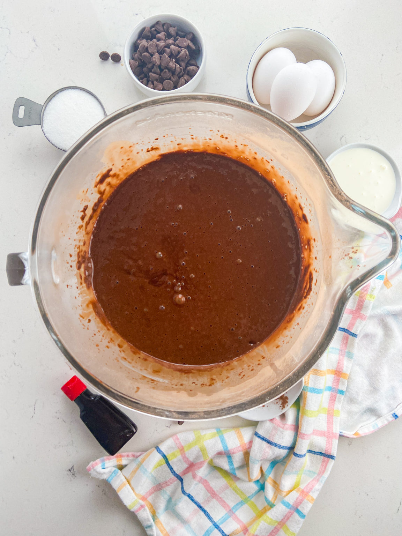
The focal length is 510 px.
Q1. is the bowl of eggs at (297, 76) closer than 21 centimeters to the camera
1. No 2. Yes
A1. 1

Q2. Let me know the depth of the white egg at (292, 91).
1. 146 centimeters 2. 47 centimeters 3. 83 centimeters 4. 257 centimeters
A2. 2

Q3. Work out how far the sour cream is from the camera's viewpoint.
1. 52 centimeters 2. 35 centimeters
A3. 1

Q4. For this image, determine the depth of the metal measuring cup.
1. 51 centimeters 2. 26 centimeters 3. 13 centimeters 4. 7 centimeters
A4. 1

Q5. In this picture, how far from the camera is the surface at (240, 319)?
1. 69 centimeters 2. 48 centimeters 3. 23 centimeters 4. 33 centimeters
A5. 2

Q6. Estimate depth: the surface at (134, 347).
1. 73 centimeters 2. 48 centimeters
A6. 2

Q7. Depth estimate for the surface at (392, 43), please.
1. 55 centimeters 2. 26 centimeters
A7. 1

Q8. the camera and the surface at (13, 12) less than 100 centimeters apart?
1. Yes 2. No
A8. 1

